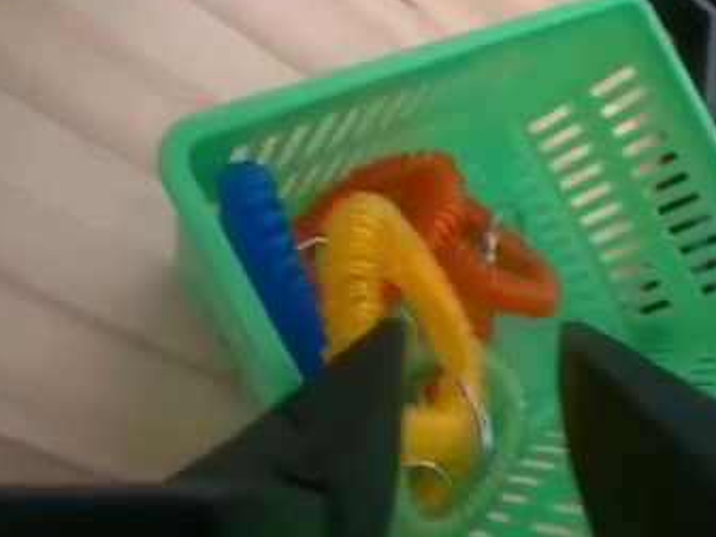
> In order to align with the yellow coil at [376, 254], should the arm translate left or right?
Left.
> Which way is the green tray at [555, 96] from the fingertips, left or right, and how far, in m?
Right: 0.030 m.
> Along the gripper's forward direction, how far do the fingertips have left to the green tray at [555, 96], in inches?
About 4.8 in.
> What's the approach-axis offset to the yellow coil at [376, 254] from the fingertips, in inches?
About 1.1 in.
